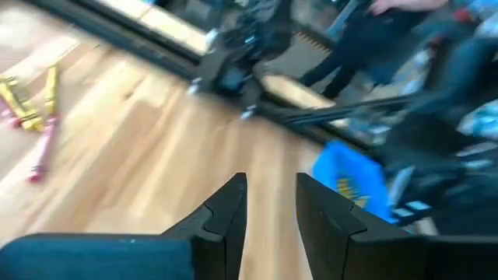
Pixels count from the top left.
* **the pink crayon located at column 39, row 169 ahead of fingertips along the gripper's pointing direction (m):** 0.141
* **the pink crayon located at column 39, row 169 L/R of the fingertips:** left
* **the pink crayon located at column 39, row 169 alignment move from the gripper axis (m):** left by 0.235, down by 0.063
